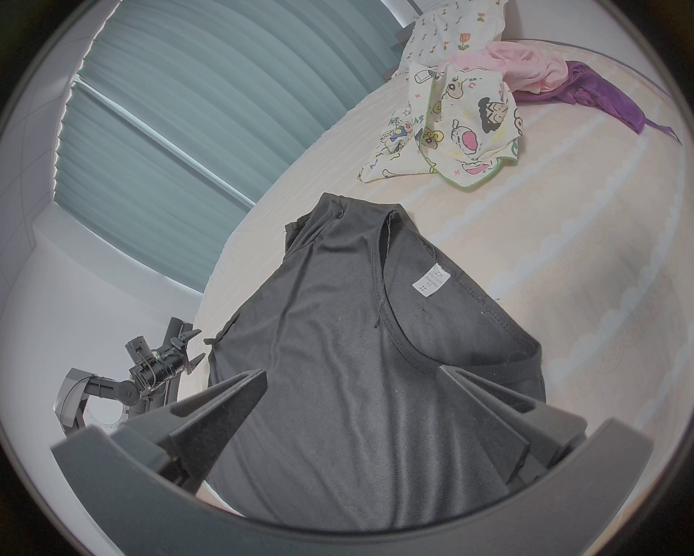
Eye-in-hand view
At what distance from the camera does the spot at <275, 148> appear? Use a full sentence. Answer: The spot at <275, 148> appears at a camera distance of 118.2 cm.
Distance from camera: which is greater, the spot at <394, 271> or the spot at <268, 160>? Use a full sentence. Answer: Ranking the spot at <394, 271> and the spot at <268, 160> by depth, the farther comes out as the spot at <268, 160>.
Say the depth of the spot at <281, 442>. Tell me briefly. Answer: The depth of the spot at <281, 442> is 17.5 cm.
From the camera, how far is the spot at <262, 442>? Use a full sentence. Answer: The camera sees the spot at <262, 442> at a depth of 19.1 cm.
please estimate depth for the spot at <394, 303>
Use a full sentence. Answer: The estimated depth of the spot at <394, 303> from the camera is 17.5 cm.
